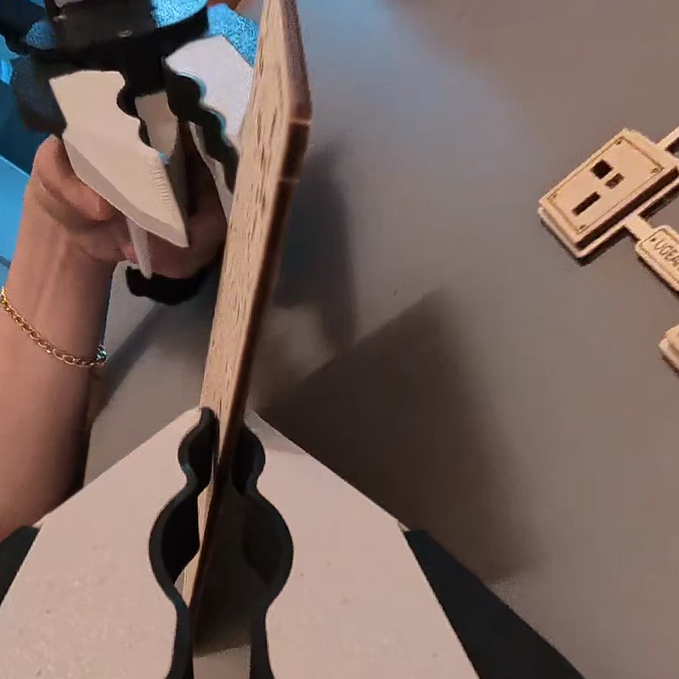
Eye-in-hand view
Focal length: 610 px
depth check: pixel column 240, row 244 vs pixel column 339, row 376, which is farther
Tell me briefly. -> Looks like pixel column 339, row 376.
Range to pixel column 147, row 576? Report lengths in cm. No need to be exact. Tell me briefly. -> About 8 cm.
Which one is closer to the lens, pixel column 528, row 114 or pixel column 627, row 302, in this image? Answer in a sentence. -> That would be pixel column 627, row 302.
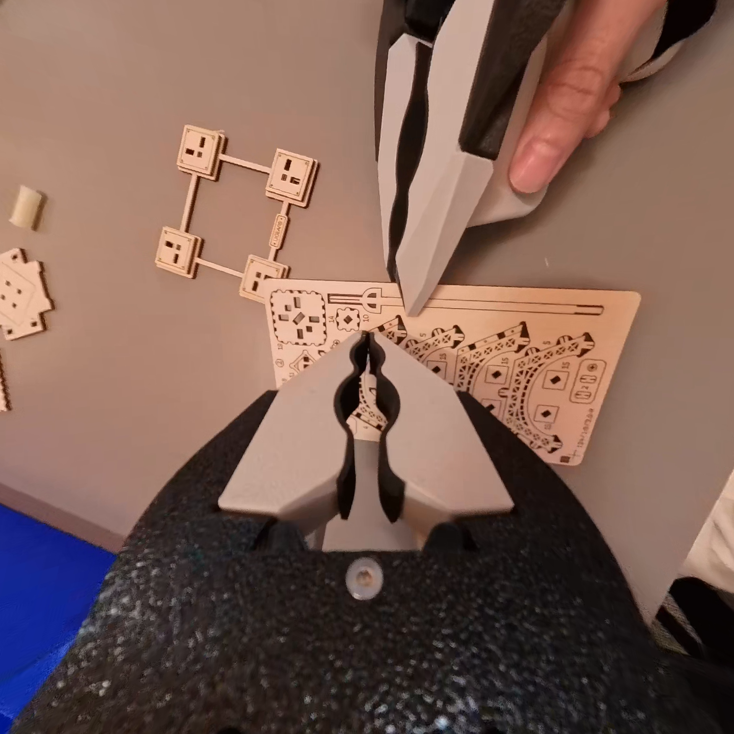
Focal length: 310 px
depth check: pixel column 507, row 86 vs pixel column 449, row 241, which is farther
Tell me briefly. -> Looks like pixel column 449, row 241.
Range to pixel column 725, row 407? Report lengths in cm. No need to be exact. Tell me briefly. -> About 15 cm.
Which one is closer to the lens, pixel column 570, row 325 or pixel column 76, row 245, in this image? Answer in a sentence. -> That would be pixel column 570, row 325.
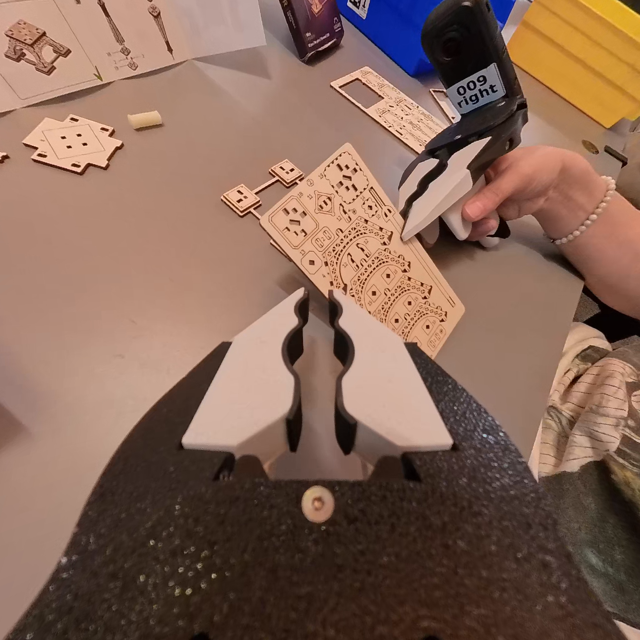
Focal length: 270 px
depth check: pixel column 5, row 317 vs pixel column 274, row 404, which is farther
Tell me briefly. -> Looks like pixel column 5, row 317.
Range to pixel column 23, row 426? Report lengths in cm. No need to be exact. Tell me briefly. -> About 15 cm.
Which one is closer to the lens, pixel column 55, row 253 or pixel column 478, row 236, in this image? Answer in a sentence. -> That would be pixel column 55, row 253.
